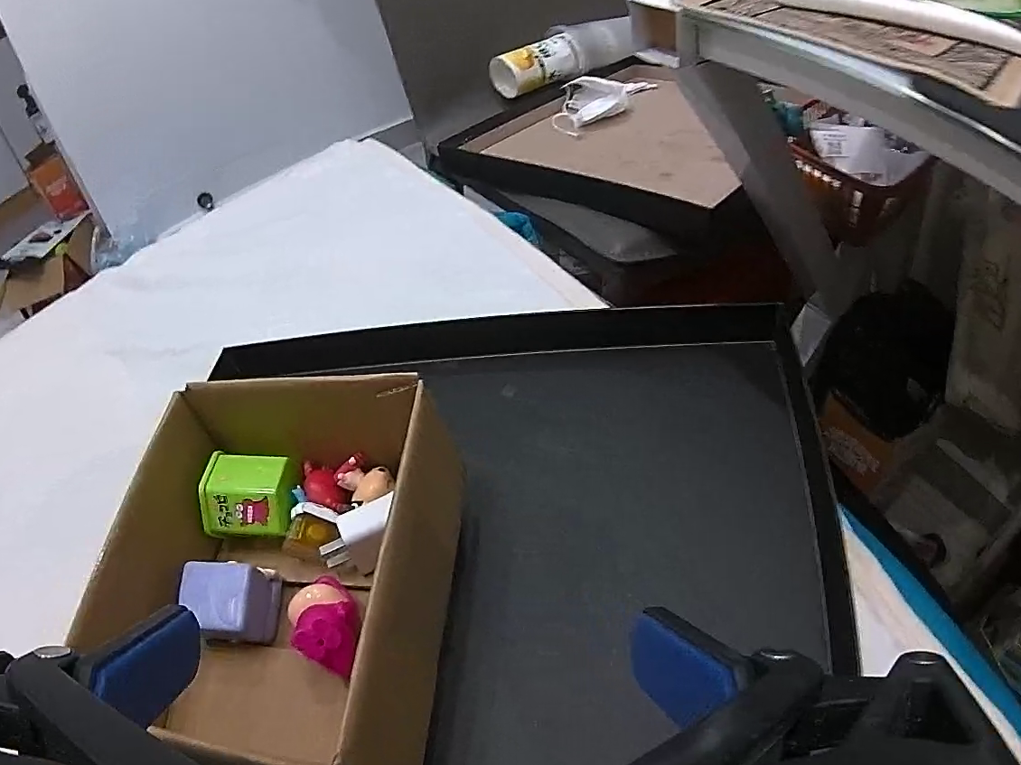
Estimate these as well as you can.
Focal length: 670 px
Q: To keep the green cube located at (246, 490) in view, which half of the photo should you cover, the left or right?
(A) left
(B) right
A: B
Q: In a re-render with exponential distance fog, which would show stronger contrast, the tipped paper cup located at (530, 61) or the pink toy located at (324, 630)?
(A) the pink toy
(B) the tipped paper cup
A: A
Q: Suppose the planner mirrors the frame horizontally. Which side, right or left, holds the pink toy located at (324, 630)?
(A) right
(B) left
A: A
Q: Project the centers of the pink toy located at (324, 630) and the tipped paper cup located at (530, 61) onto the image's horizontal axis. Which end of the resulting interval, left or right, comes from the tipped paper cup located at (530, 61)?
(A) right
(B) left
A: A
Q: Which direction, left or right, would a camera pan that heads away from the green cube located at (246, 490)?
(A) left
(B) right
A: B
